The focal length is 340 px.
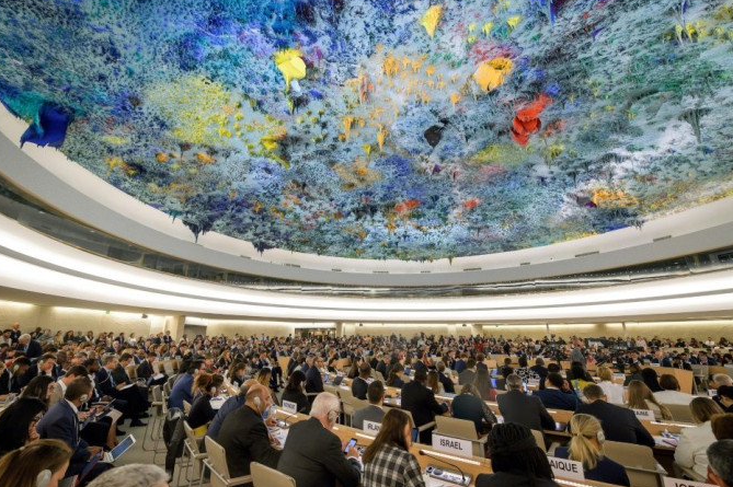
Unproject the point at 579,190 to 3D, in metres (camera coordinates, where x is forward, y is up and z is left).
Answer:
(9.92, 1.50, -6.10)

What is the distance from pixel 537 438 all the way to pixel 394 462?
2224 mm

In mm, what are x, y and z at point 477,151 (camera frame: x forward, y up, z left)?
(8008, 2141, -2571)

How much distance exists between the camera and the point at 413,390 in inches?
196

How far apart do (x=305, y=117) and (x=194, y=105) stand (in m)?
2.11

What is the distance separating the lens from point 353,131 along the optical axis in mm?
7309

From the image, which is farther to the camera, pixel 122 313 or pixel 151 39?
pixel 122 313

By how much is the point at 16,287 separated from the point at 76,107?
6636 mm

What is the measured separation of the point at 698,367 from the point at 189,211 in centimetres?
1653

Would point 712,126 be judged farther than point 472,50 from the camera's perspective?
Yes

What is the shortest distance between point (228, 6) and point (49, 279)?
35.5ft

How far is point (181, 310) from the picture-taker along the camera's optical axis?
15.9 m

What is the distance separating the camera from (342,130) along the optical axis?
726cm

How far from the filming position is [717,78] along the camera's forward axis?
6.01 metres

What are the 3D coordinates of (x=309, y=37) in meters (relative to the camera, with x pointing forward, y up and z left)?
(5.26, 3.18, 0.90)

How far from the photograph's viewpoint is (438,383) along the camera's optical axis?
22.4 feet

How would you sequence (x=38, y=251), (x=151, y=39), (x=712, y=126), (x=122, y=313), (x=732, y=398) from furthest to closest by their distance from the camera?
1. (x=122, y=313)
2. (x=38, y=251)
3. (x=712, y=126)
4. (x=151, y=39)
5. (x=732, y=398)

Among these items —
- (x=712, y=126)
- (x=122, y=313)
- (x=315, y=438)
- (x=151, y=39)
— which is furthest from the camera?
(x=122, y=313)

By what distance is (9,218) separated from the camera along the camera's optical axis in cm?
740

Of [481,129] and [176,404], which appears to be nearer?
[176,404]

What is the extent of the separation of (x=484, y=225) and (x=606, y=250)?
586cm

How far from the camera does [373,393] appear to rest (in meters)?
4.38

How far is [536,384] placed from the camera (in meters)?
7.84
